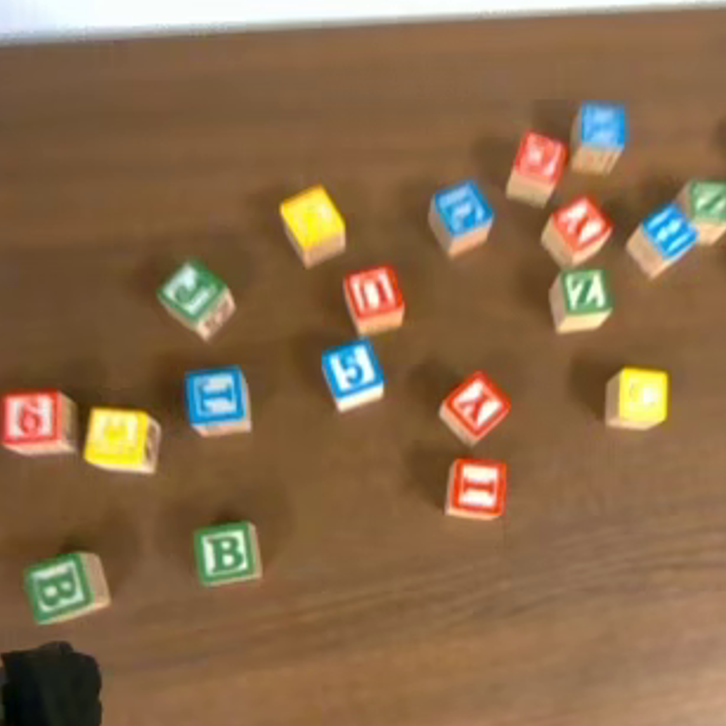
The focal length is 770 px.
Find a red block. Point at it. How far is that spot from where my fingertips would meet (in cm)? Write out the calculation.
Where the fingertips would meet: pixel (466, 684), depth ~ 9.5 cm
Red block: pixel (474, 410), depth ~ 46.1 cm
Forward = object depth - fingertip depth = 46.1 - 9.5 = 36.6 cm
Right of the fingertips ~ 0.1 cm
Down from the fingertips ~ -3.5 cm
Total distance = sqrt(forward**2 + right**2 + down**2) = sqrt(36.6**2 + 0.1**2 + (-3.5)**2) = 36.8 cm
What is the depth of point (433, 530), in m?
0.472
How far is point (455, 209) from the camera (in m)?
0.489
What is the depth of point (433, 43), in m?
0.550
